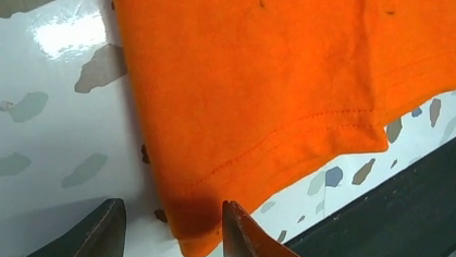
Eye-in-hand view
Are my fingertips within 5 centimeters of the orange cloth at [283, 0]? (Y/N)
N.
